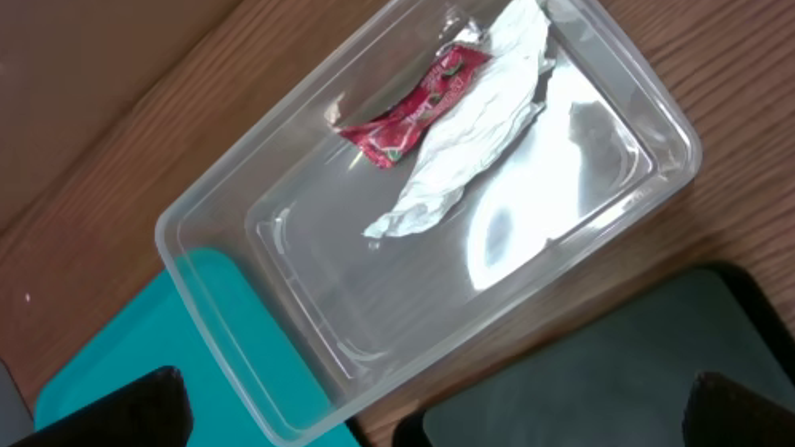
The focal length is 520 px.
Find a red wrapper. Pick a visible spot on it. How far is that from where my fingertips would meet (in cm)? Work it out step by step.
Where the fingertips would meet: at (433, 397), depth ≈ 9.5 cm
Red wrapper: at (387, 136), depth ≈ 39.1 cm
Ahead = object depth − fingertip depth = 39.1 − 9.5 = 29.6 cm
Right of the fingertips ≈ -3.5 cm
Down from the fingertips ≈ -8.8 cm
Total distance = √(ahead² + right² + down²) = √(29.6² + (-3.5)² + (-8.8)²) = 31.1 cm
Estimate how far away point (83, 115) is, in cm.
48.0
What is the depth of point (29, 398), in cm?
54.2
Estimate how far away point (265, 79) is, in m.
0.46
